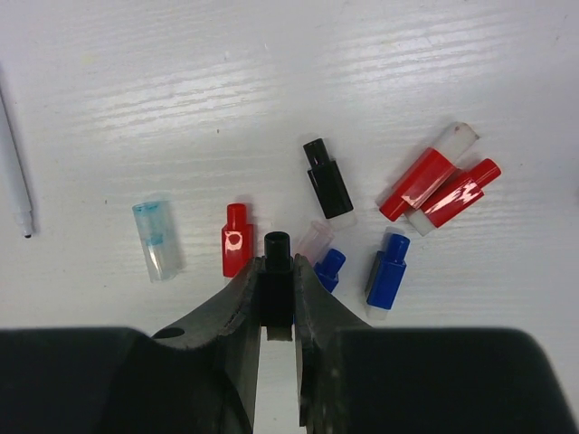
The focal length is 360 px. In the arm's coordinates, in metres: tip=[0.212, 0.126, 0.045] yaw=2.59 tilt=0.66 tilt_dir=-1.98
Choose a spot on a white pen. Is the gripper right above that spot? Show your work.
White pen: pixel (13, 178)
Where the gripper would land: (278, 265)
Error right in the picture ≈ -0.133 m
Error up in the picture ≈ 0.035 m
Picture right, in the arm's axes = (cos(yaw), sin(yaw)) = (cos(2.59), sin(2.59)) = (-0.852, 0.524)
Picture up, in the arm's axes = (-sin(yaw), cos(yaw)) = (-0.524, -0.852)
Move = error right × picture right + error up × picture up = -0.133 × (-0.852, 0.524) + 0.035 × (-0.524, -0.852) = (0.095, -0.100) m
Goal = tip + move = (0.212, 0.126) + (0.095, -0.100) = (0.307, 0.026) m
Length of the move = √(0.095² + (-0.100)²) = 0.138 m
Lined up (within 0.02 m)? 0.138 ≥ 0.02, so no
